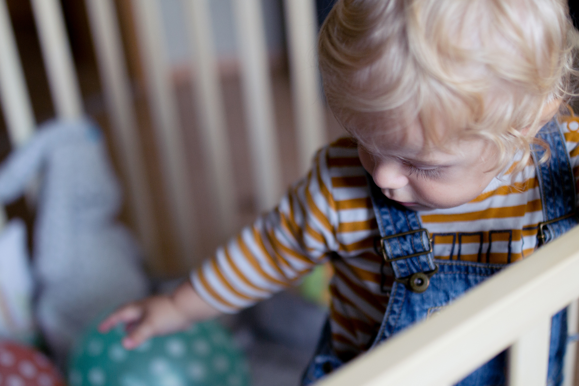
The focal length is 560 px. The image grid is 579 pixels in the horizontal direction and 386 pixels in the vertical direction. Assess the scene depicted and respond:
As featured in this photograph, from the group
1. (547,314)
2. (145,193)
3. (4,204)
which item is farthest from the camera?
(4,204)

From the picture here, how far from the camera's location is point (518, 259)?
49 cm

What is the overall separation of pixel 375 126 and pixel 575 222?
0.74 ft

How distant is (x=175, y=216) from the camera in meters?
1.35

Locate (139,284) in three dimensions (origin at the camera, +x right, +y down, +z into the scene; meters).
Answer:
(-0.29, 0.18, 1.10)

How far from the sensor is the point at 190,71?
2.96 m

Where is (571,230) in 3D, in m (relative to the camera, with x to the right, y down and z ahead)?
(0.17, 0.02, 0.34)

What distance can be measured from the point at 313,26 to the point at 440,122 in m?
0.81

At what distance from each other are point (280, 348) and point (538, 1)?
904 millimetres

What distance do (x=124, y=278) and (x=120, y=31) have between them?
2.00 m

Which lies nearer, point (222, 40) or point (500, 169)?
point (500, 169)

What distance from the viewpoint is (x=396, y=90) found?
0.37m

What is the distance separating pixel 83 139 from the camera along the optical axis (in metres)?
1.08

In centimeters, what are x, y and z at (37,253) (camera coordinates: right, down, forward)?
(-48, 11, 106)

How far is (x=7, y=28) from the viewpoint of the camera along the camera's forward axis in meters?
1.02

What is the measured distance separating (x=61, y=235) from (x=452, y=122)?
2.85 feet

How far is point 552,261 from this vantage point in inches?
12.4

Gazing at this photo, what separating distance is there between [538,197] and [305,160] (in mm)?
692

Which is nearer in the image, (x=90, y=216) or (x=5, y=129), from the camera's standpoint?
(x=90, y=216)

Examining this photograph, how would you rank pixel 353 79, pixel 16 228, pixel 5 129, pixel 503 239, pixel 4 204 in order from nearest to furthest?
pixel 353 79
pixel 503 239
pixel 16 228
pixel 4 204
pixel 5 129

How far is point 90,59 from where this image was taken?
3225 millimetres

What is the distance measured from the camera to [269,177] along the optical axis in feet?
3.88

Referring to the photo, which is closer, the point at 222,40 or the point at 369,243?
the point at 369,243
